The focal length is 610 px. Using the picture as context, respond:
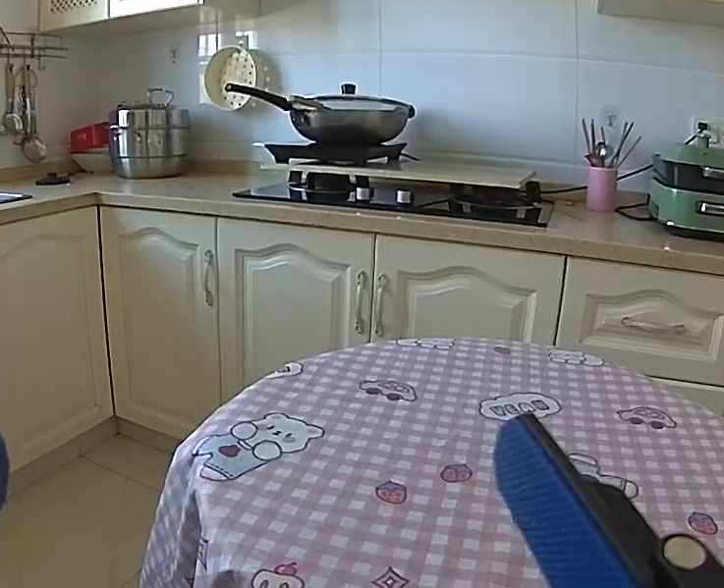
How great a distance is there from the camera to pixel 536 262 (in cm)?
117.0

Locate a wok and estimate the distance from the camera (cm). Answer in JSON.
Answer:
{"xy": [348, 120], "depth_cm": 146.7}

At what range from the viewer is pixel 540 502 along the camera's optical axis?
0.105 m

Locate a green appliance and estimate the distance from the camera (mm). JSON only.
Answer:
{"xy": [703, 193], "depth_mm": 1109}

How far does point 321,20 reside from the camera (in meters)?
1.773

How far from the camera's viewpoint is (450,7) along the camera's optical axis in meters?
1.624

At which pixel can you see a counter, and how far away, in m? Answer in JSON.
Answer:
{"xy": [146, 198], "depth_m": 1.478}

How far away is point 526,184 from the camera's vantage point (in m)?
1.418

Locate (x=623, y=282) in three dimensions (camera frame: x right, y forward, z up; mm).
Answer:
(518, 1115, 16)

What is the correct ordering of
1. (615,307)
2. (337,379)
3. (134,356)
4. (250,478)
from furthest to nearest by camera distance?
1. (134,356)
2. (615,307)
3. (337,379)
4. (250,478)

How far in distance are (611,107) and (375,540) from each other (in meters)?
1.475

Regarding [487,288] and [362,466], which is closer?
[362,466]

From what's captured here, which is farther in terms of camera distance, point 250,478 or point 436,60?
point 436,60

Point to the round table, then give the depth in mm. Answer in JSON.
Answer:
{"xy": [451, 542], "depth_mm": 428}

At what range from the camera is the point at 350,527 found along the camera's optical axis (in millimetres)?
440

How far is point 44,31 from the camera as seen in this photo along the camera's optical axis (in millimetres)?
1822

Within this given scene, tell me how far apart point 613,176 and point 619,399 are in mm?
961

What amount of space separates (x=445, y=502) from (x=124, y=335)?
139.4cm

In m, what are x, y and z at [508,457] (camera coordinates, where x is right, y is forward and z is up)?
(0.030, 0.118, -0.033)

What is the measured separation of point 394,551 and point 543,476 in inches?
13.67

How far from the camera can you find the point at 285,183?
1.810m
